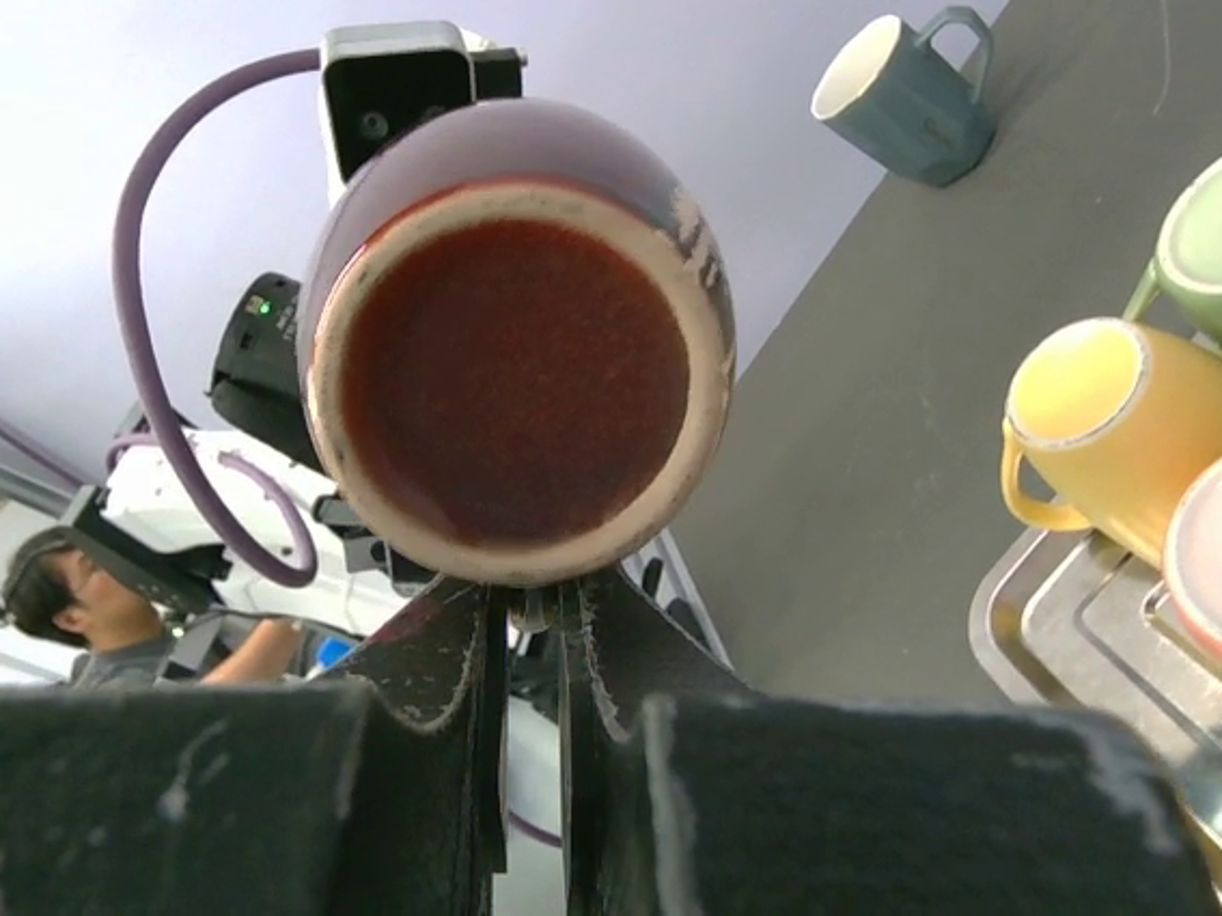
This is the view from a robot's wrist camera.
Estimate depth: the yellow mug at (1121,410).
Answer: ~0.290 metres
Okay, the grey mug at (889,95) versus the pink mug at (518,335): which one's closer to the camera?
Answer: the pink mug
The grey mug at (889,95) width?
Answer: ~0.119 metres
